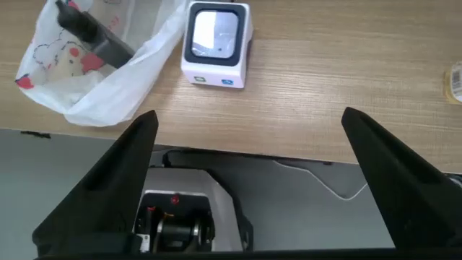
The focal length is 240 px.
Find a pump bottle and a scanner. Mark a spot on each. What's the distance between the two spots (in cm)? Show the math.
Pump bottle: at (92, 32), depth: about 33.3 cm
Scanner: at (215, 44), depth: about 33.7 cm
Gap in the image plane: about 17.6 cm
Depth gap = 33.7 - 33.3 = 0.4 cm
Straight-line distance = sqrt(gap in the image plane^2 + depth gap^2) = sqrt(17.6^2 + 0.4^2) = 17.6 cm
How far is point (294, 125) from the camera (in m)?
0.363
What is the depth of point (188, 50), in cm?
34.4
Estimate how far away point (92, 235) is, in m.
0.061
